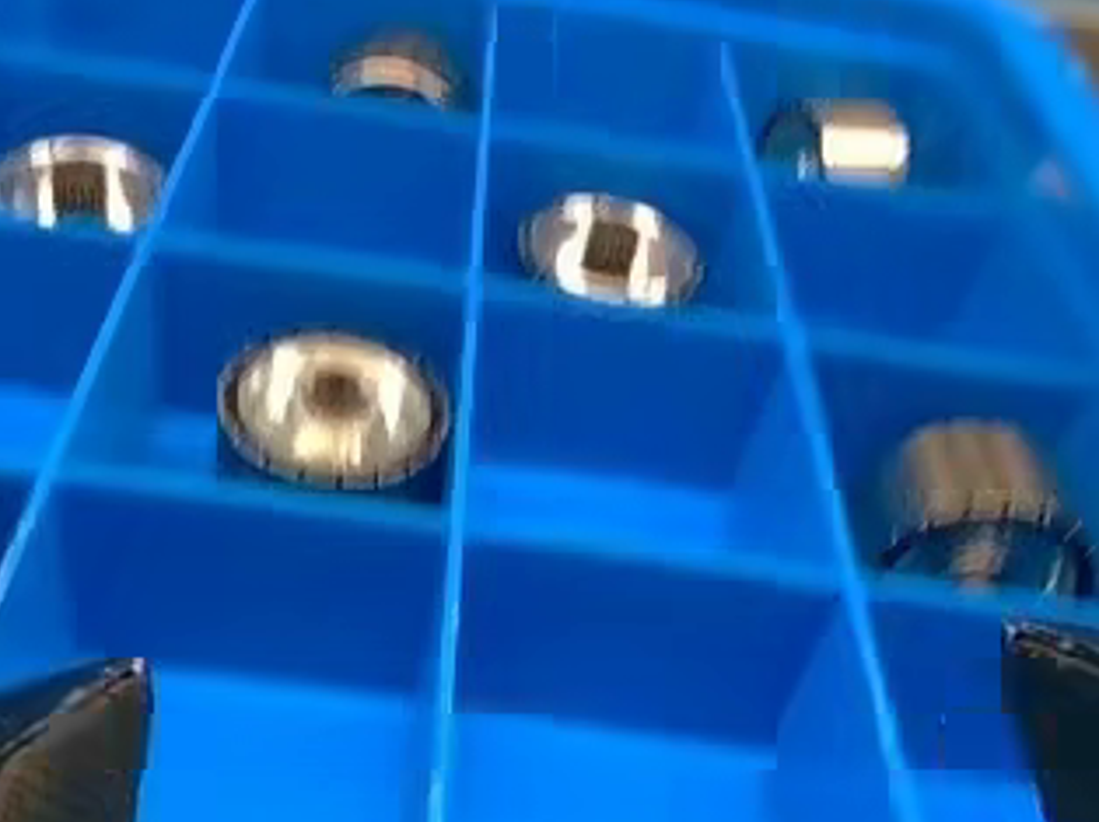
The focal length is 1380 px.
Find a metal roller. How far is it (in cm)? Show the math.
Location: (981, 522)
Edge pixels: (885, 494), (1070, 513)
Apparent span = √((1070 − 885)² + (513 − 494)²) = 186 px
True span ≈ 2.6 cm
Distance from the camera = focal length × true span / apparent span = 1380 × 2.6 / 186 = 19.3 cm
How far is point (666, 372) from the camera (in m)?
0.229
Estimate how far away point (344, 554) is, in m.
0.182
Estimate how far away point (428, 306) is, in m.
0.221
